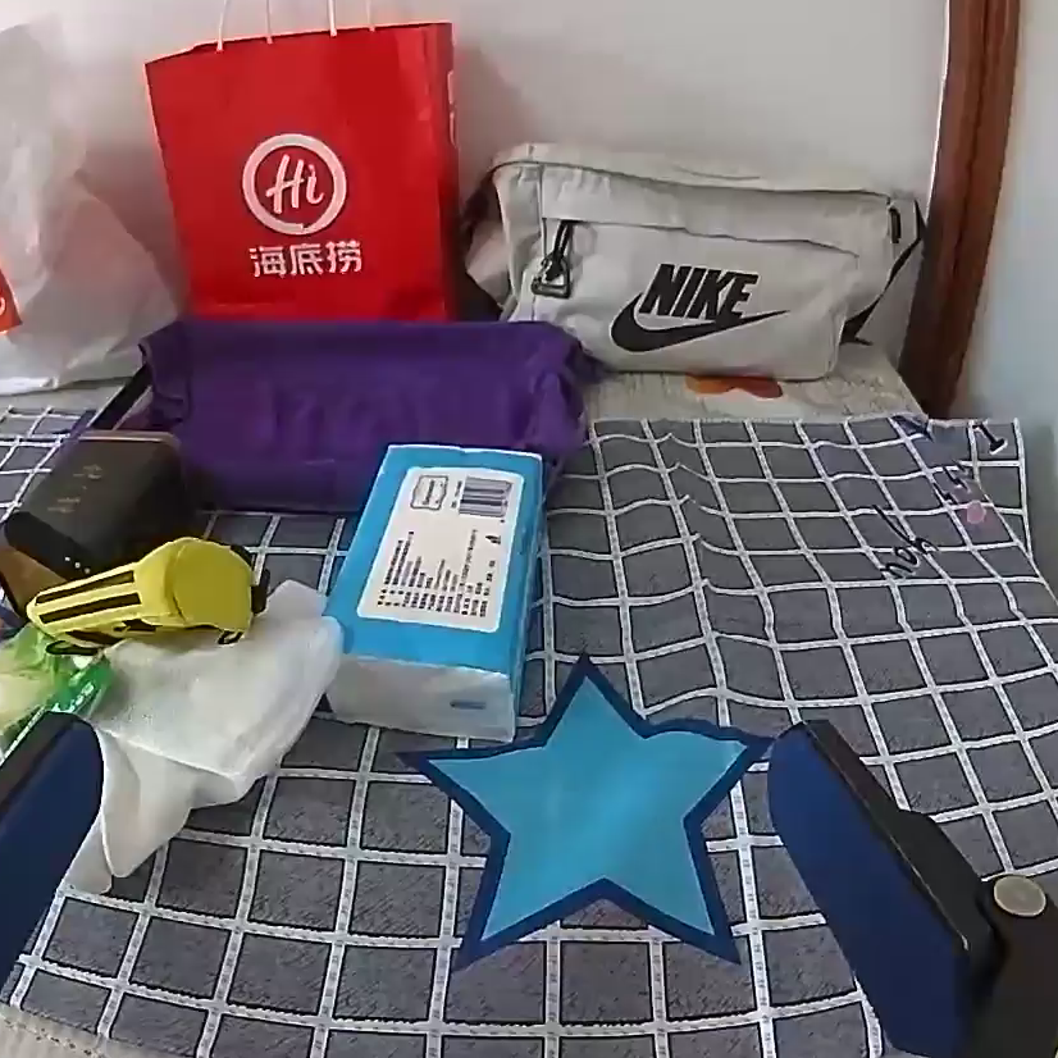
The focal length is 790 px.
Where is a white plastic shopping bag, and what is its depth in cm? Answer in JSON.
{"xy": [31, 284], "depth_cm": 56.2}
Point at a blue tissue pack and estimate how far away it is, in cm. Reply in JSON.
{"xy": [429, 603], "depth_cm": 35.4}
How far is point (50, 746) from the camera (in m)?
0.09
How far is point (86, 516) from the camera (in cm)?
41.1
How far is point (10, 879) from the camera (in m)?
0.08
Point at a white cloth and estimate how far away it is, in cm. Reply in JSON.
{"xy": [195, 719], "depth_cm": 31.4}
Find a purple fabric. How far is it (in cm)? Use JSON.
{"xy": [279, 413], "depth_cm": 59.1}
